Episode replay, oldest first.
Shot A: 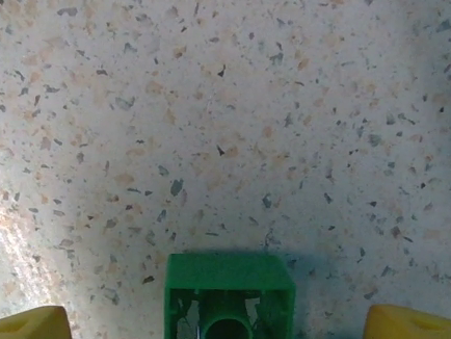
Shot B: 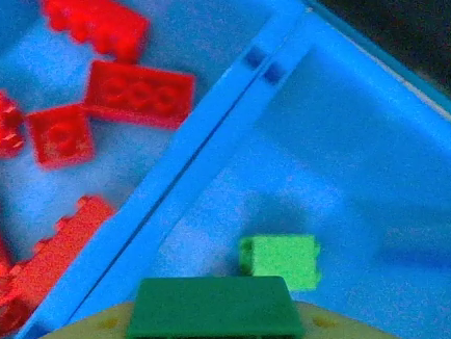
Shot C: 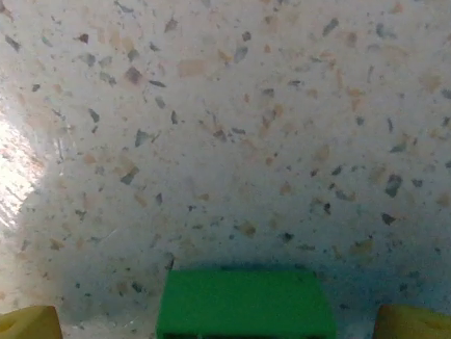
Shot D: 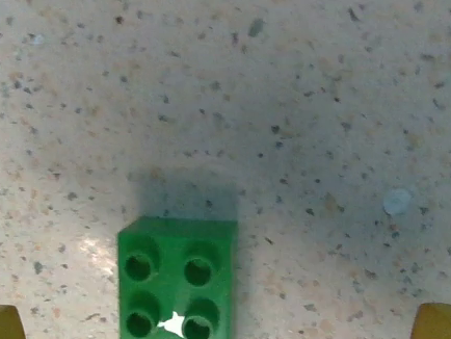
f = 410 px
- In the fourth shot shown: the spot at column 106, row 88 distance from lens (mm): 124
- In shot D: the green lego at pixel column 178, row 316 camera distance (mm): 109
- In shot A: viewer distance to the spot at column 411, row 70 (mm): 115
